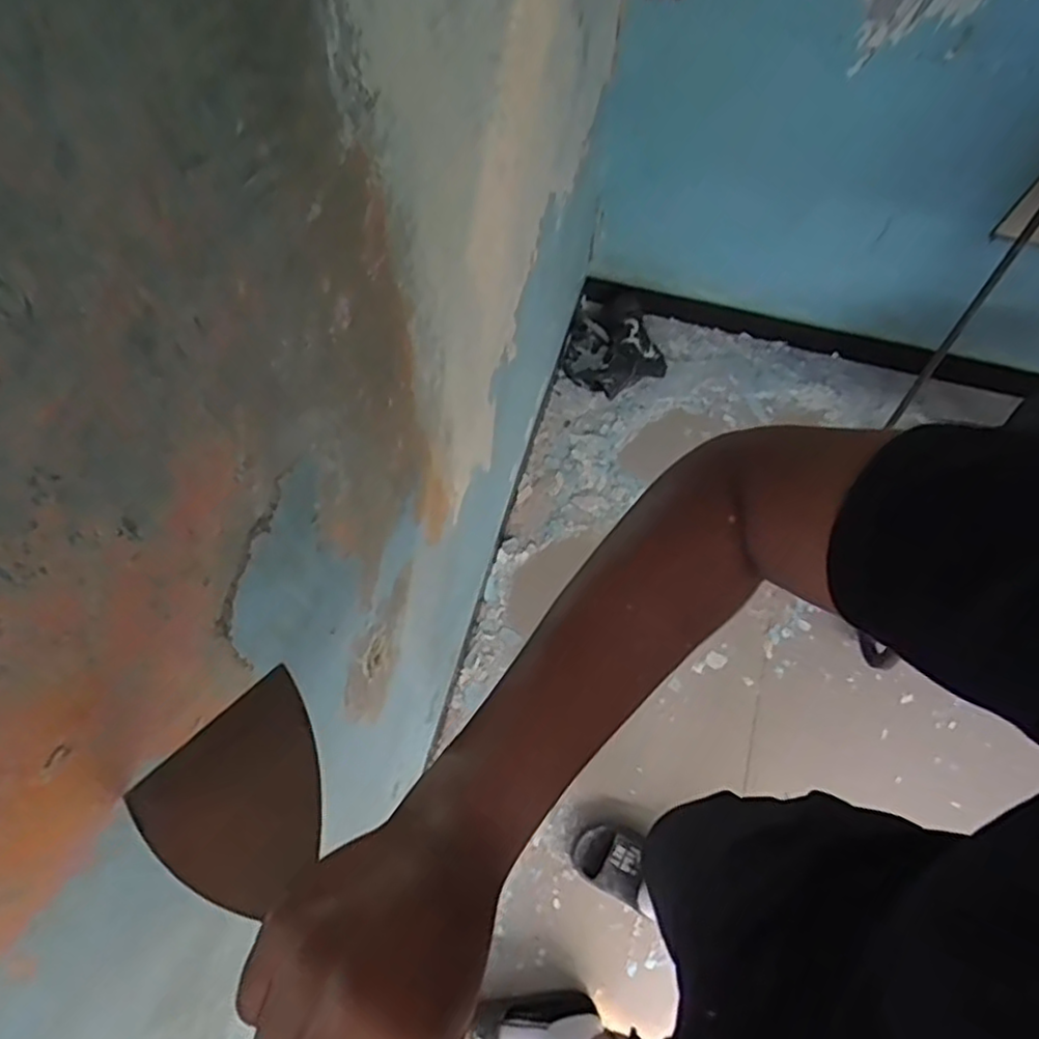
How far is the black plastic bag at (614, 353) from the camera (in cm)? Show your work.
Opposite edges: (560, 361), (666, 361)
Real size: about 25.0 cm
Size in pixels = 666 - 560 = 106 px
Focal length: about 720 px
Depth = focal length * real size / size in pixels = 720 * 25.0 / 106 = 169.8 cm
